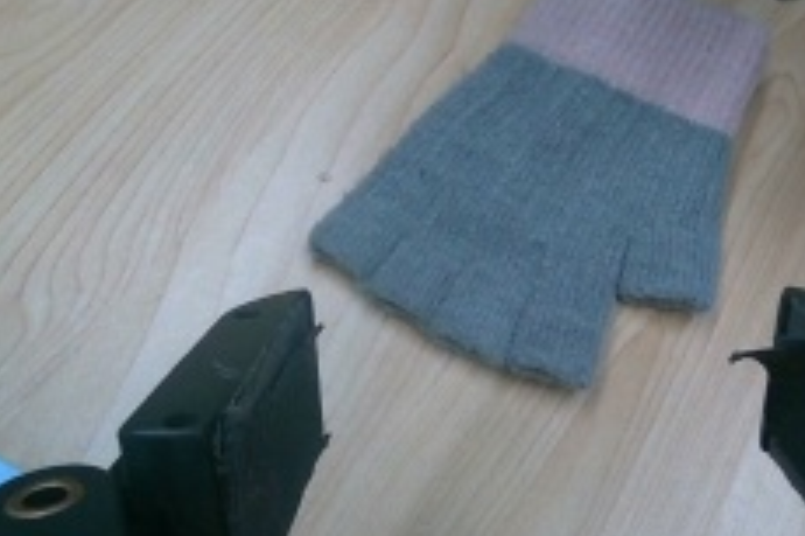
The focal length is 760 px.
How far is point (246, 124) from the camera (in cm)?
24.5
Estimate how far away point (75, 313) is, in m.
0.213
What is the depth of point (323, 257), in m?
0.228
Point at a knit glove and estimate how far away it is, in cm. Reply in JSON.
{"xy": [537, 208], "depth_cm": 23.5}
